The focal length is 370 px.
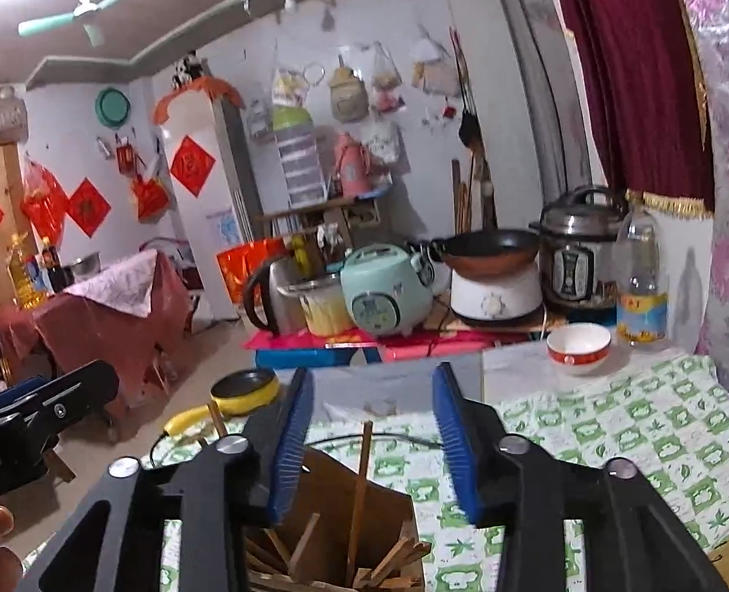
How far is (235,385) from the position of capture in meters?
0.739

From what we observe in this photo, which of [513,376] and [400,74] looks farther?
[400,74]

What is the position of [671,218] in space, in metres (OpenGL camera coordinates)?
(0.661, 0.161, -0.579)

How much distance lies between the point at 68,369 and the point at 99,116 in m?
2.119

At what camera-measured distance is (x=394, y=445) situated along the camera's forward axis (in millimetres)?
505

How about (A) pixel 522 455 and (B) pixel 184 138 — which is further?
(B) pixel 184 138

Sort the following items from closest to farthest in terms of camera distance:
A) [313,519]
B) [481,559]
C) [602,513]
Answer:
[602,513] → [313,519] → [481,559]

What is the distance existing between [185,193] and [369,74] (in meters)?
1.499

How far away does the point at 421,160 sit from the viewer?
221.4 cm

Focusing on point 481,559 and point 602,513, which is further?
point 481,559

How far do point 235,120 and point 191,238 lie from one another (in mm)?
904

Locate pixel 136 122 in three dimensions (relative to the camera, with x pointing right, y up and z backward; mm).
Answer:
(-1941, 1433, -2428)

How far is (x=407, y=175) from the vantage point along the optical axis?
2.273 meters

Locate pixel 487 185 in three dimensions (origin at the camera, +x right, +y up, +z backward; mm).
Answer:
(731, 657, -2049)

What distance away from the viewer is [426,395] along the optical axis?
640mm

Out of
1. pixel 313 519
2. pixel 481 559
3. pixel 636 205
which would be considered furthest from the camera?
pixel 636 205

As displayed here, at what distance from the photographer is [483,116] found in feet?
6.071

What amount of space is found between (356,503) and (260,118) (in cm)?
260.8

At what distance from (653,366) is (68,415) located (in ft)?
2.304

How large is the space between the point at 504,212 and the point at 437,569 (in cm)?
205.7

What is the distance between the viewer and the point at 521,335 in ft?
2.574

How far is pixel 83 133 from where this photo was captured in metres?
1.977

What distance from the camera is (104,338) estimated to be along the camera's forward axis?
1353 mm
